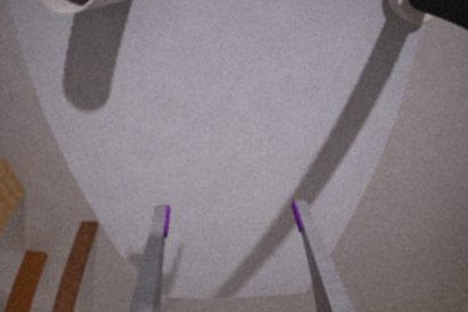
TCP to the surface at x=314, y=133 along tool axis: 245 mm
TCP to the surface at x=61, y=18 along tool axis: 256 mm
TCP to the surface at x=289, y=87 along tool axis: 246 mm
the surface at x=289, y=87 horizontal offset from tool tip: 104 mm to the right
